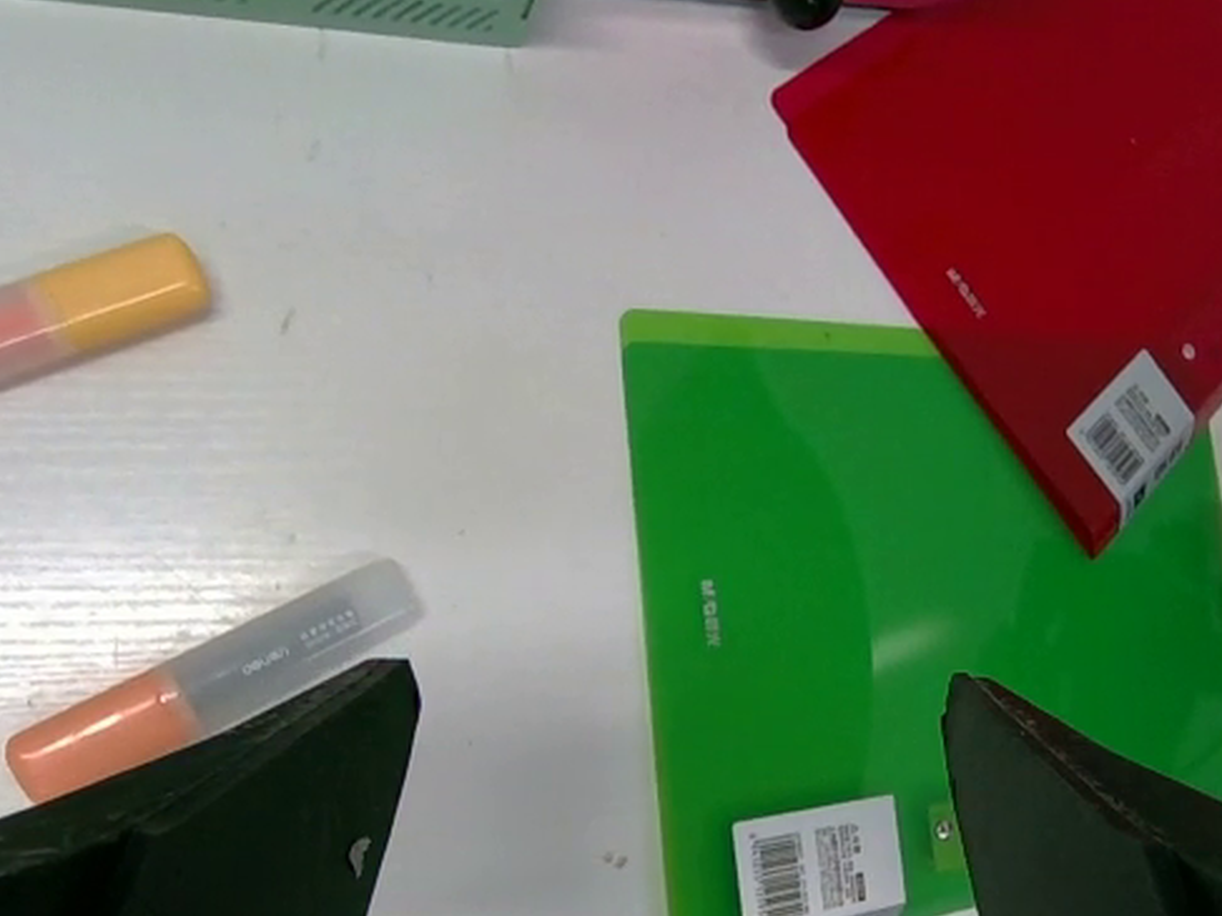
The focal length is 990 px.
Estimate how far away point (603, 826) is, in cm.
34.7
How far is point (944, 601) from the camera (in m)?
0.414
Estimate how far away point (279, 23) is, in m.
0.326
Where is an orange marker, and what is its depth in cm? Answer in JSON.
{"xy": [214, 678], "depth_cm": 28.7}
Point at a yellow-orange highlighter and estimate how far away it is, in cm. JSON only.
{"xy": [48, 319], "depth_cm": 27.9}
